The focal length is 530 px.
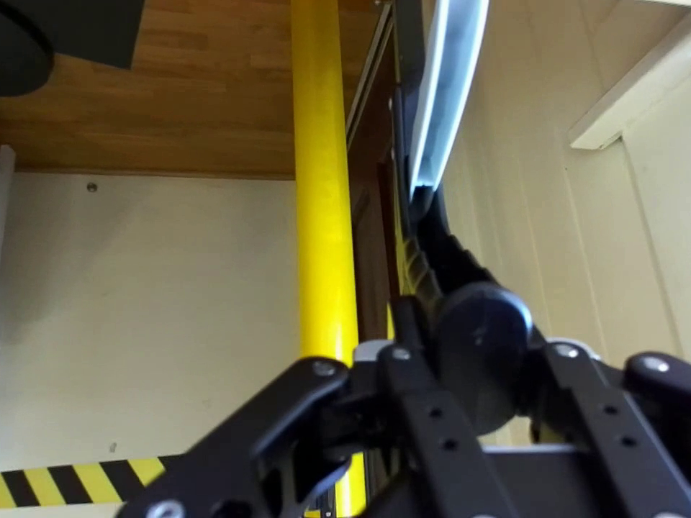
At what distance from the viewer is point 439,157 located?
15.9 centimetres

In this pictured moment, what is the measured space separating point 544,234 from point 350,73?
3.302ft

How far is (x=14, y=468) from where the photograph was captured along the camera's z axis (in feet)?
4.929

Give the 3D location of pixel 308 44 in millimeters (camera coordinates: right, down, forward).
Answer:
(-48, -282, 699)

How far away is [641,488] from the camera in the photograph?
0.074 meters

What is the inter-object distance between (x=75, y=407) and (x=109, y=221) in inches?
24.33

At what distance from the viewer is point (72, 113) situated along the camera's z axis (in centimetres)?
155.8

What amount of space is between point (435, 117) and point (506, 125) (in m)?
0.589

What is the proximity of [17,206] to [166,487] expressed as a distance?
6.601ft

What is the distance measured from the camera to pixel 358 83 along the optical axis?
149.6cm

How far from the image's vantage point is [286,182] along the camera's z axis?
200.8 centimetres

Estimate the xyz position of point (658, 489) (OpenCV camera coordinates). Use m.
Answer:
(0.044, 0.033, 0.073)

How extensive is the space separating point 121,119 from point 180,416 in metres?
0.914

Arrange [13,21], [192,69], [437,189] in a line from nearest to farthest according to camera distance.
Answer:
[437,189]
[13,21]
[192,69]

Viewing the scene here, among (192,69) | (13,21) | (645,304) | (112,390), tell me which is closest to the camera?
(645,304)

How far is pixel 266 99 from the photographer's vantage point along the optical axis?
1.552m

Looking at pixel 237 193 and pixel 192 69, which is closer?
pixel 192 69

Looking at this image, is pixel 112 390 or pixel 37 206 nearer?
pixel 112 390

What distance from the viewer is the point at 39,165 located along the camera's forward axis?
1798mm

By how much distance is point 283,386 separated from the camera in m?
0.113

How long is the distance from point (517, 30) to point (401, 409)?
693mm

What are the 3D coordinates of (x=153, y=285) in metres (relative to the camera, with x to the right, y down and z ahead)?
(-0.634, 0.087, 1.770)

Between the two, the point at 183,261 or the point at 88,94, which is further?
the point at 183,261
